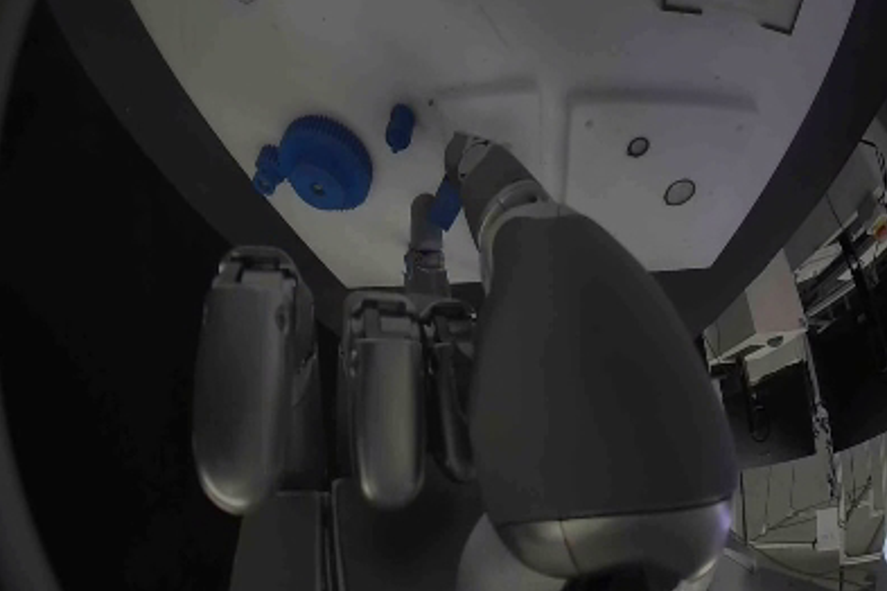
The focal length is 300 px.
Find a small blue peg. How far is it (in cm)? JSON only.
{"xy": [402, 125], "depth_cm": 14.6}
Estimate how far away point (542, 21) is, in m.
0.115
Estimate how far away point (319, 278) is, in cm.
30.1
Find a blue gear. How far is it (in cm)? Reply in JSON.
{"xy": [314, 161], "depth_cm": 15.5}
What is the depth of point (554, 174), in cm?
18.0
